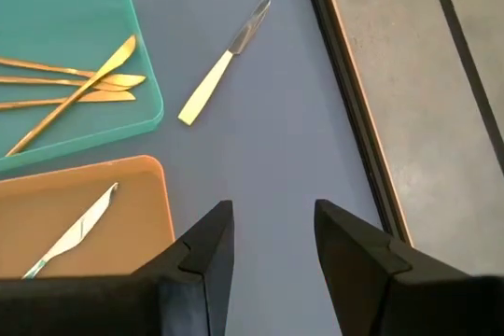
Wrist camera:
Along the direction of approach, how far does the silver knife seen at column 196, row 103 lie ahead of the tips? ~289 millimeters.
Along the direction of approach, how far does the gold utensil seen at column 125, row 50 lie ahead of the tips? ~304 millimeters.
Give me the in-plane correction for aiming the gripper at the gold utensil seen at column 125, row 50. Left: 154 millimeters and up: 61 millimeters.
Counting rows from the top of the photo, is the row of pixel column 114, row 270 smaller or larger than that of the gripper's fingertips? Larger.
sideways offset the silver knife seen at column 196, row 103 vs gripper Left: 68 millimeters.
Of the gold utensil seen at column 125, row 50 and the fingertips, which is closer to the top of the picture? The gold utensil seen at column 125, row 50.
